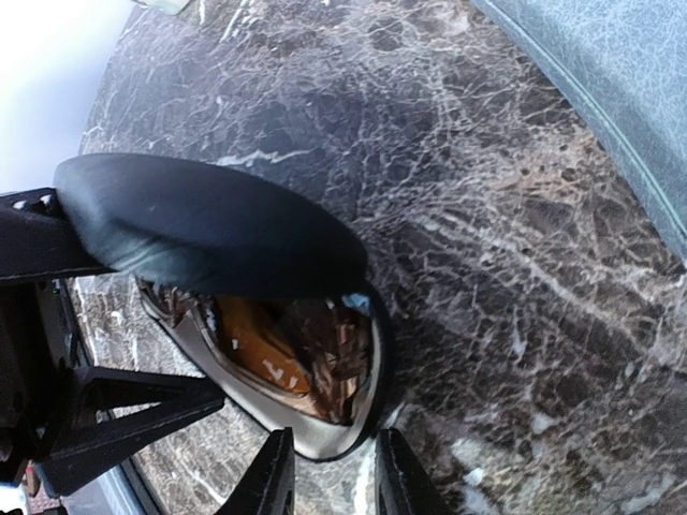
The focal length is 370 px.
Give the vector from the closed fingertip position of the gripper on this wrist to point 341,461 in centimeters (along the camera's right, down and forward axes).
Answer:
(0.2, 1.8, 1.9)

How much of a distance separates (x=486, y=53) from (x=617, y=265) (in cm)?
7.2

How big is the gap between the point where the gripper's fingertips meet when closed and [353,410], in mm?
11

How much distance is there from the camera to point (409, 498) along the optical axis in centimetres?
6.1

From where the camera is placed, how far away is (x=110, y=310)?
27.1 cm

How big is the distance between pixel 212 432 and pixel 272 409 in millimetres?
74

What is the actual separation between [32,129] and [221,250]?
628mm

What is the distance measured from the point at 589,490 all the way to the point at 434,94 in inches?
4.81

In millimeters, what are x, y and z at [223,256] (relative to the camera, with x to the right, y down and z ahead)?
(-21, 0, 70)

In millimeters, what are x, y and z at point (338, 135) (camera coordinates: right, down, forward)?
(2, -44, 129)

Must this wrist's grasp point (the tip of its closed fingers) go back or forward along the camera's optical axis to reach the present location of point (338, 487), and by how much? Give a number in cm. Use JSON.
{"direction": "forward", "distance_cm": 1.9}

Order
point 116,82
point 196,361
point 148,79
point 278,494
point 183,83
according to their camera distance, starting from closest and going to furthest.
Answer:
1. point 278,494
2. point 196,361
3. point 183,83
4. point 148,79
5. point 116,82

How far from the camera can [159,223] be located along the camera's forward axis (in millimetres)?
68

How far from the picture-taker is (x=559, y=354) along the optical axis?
0.08 meters

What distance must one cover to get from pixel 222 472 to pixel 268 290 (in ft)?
0.43

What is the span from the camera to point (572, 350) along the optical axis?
0.07 m

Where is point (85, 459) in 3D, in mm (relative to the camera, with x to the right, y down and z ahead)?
(-82, 66, 90)

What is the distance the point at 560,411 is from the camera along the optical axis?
7.4cm

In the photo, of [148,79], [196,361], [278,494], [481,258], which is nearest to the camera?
[278,494]

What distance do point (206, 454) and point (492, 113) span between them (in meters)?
0.19

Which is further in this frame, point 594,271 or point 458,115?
point 458,115

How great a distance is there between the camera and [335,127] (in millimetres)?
130

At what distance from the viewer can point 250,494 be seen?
63mm

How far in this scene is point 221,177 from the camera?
3.37 inches

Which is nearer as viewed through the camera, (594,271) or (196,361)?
(594,271)

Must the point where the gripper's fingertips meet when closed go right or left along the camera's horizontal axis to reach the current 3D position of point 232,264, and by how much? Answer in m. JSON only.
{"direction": "left", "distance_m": 0.020}

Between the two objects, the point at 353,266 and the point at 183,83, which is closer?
the point at 353,266
